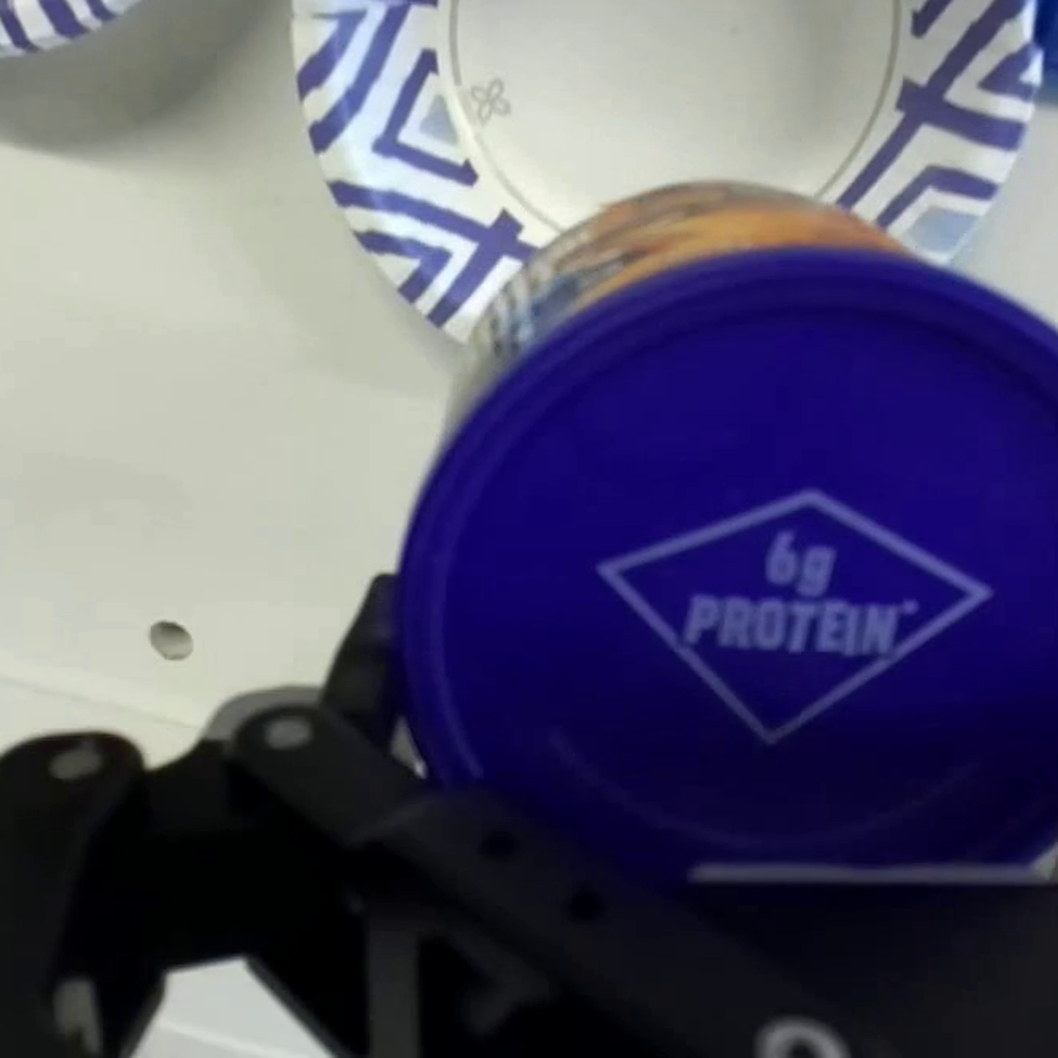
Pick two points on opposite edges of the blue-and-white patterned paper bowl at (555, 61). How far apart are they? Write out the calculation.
True span ≈ 14.5 cm
Edge pixels: (308, 126), (1025, 126)
Apparent span = 1025 - 308 = 717 px
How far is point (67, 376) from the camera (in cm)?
32.1
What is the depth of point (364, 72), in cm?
24.5
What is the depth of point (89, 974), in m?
0.09
